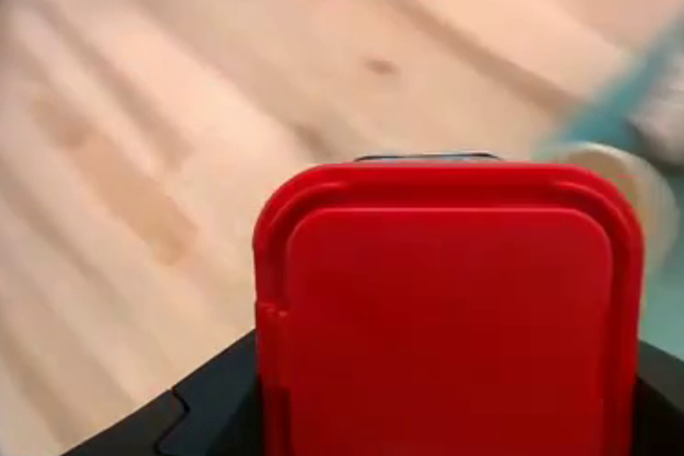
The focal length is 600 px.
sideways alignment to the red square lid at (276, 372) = 2.3 cm left
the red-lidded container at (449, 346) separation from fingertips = 3.8 cm
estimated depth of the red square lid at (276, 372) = 7.5 cm
